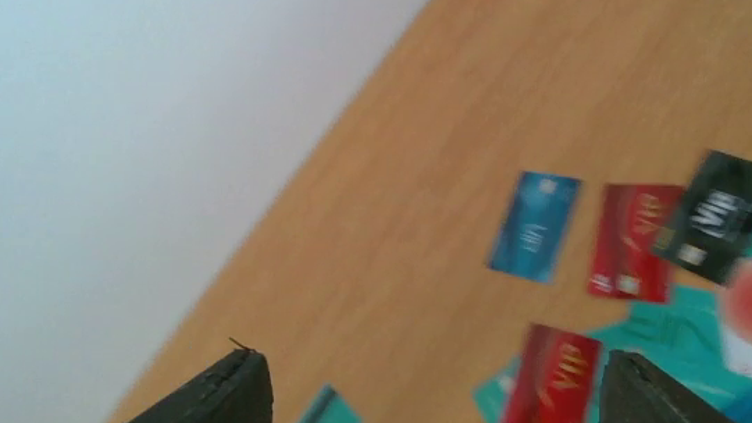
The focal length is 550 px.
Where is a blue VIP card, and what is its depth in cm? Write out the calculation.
Position in the image: (534, 228)
Edge pixels: (518, 275), (548, 175)
Size in pixels = √((548 - 518)² + (275 - 175)²) = 104 px
Real size ≈ 8.2 cm
Distance from the camera = focal length · real size / size in pixels = 550 · 8.2 / 104 = 43.4 cm
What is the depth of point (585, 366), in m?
0.351
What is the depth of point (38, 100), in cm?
41.0
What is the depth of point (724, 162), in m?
0.363
